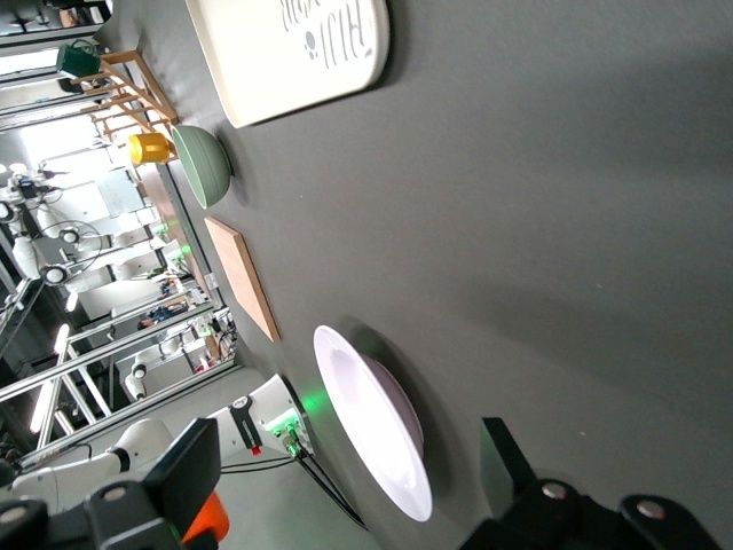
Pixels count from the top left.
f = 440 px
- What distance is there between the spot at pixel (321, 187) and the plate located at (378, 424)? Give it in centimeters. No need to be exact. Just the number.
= 28
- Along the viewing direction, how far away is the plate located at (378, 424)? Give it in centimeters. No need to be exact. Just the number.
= 51
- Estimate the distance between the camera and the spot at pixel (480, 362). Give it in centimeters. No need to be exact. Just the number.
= 29
